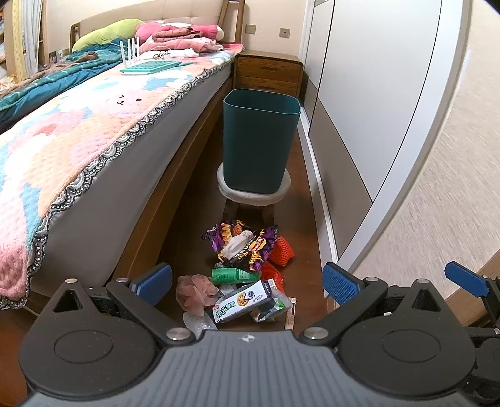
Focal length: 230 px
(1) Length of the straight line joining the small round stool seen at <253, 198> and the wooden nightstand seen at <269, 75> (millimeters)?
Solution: The small round stool seen at <253, 198> and the wooden nightstand seen at <269, 75> sit about 1164 mm from each other.
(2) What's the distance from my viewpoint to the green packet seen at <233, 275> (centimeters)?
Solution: In this image, the depth of the green packet seen at <233, 275> is roughly 62.3 cm.
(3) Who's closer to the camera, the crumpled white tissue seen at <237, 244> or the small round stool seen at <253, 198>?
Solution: Comparing the crumpled white tissue seen at <237, 244> with the small round stool seen at <253, 198>, the nearer to the camera is the crumpled white tissue.
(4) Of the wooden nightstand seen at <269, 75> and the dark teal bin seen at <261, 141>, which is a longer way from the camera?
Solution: From the camera's viewpoint, the farther of the wooden nightstand seen at <269, 75> and the dark teal bin seen at <261, 141> is the wooden nightstand.
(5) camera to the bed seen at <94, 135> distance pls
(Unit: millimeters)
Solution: In camera coordinates, the bed seen at <94, 135> has a depth of 363 mm.
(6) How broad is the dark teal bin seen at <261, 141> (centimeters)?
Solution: Edge to edge, the dark teal bin seen at <261, 141> spans 21.0 cm.
